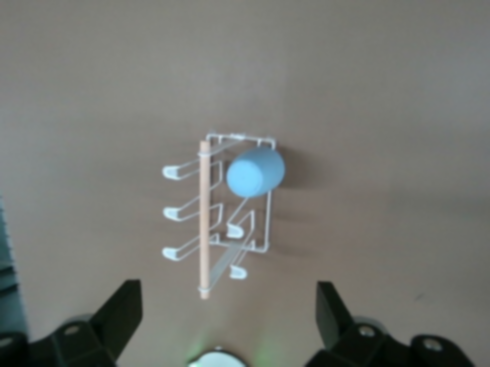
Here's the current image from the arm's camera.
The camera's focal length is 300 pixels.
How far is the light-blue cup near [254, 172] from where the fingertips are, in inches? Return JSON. {"result_in": 10.1}
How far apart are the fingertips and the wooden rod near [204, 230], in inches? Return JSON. {"result_in": 10.9}
